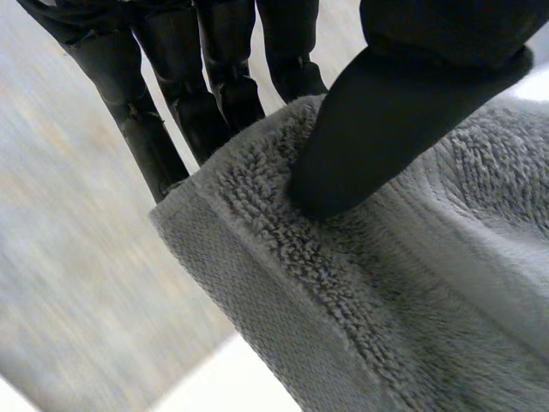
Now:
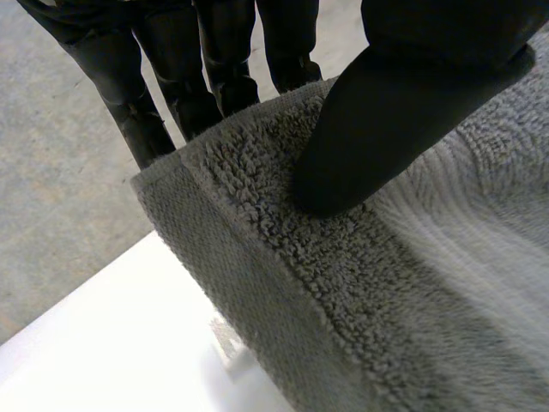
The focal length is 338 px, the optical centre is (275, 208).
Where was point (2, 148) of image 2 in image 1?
[138, 246]
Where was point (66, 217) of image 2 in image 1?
[188, 304]
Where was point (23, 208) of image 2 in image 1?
[153, 298]
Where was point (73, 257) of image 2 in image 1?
[193, 342]
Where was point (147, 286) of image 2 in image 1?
[278, 392]
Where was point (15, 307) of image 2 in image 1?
[145, 392]
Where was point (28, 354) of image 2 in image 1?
out of view
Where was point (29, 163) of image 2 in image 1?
[159, 257]
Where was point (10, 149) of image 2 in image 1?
[144, 246]
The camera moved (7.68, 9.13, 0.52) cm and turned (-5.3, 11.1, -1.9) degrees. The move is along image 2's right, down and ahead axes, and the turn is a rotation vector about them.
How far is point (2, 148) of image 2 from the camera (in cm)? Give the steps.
Match in image 1: (138, 246)
Lens distortion: small
With the camera's turn undone = (138, 246) rotated by (5.3, -11.1, 1.9) degrees = (54, 211)
Disparity in y = 211 − 148 = 63 px
Pixels from centre = 211 − 208 = 3 px
Depth = (focal length × move down − pixels from centre × move ahead) / disparity = (338 × 9.13 − 3 × 0.52) / 63 = (3085.94 − 1.56) / 63 = 3084.38 / 63 = 49.0 cm
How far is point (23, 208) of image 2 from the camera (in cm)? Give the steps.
Match in image 1: (153, 298)
Lens distortion: small
With the camera's turn undone = (153, 298) rotated by (5.3, -11.1, 1.9) degrees = (73, 267)
Disparity in y = 267 − 208 = 59 px
Pixels from centre = 267 − 208 = 59 px
Depth = (focal length × move down − pixels from centre × move ahead) / disparity = (338 × 9.13 − 59 × 0.52) / 59 = (3085.94 − 30.68) / 59 = 3055.26 / 59 = 51.8 cm
